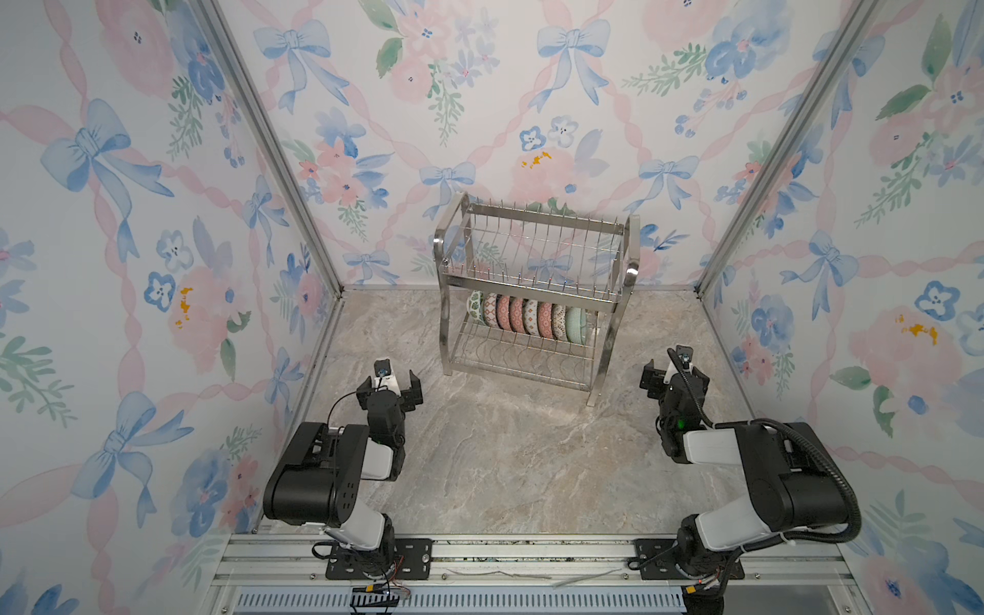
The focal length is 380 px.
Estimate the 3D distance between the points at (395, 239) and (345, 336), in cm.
31.8
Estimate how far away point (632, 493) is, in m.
0.841
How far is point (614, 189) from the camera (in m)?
1.015
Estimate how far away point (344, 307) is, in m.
1.208
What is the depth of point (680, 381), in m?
0.692
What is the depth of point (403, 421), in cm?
80.0
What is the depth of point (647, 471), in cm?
87.1
